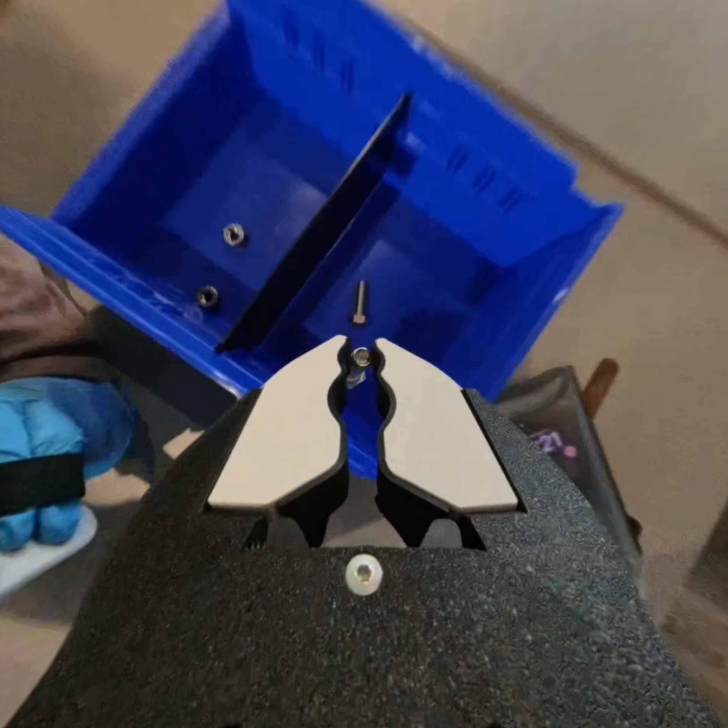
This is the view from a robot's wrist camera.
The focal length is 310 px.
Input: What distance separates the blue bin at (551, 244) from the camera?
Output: 22 cm
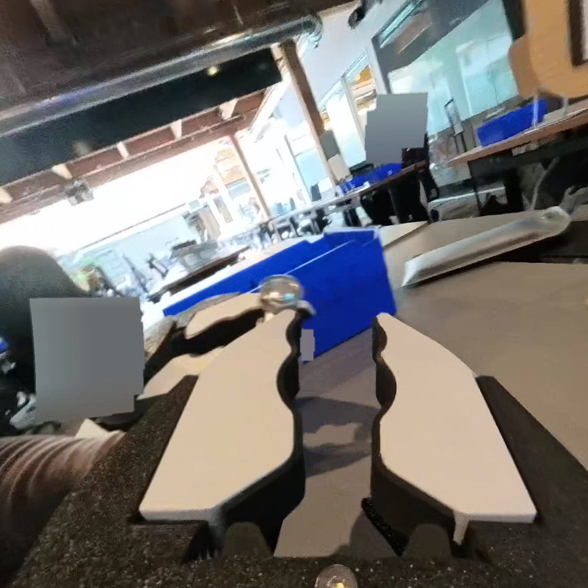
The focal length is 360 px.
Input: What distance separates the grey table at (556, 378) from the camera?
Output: 20 cm
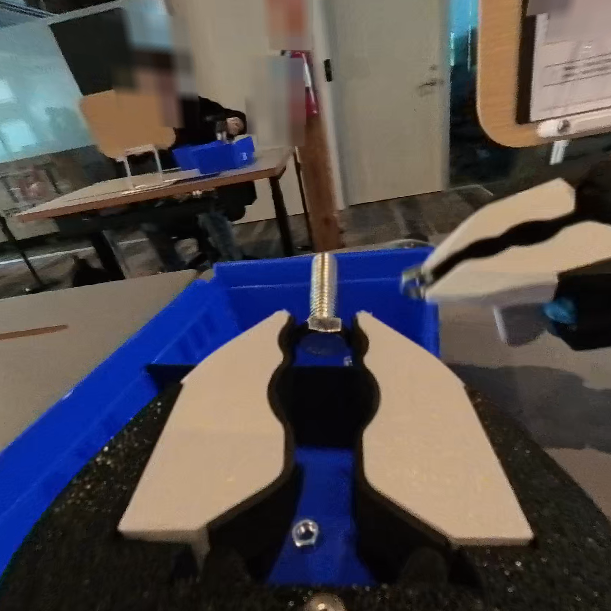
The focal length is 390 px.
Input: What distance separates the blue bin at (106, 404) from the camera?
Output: 24 cm
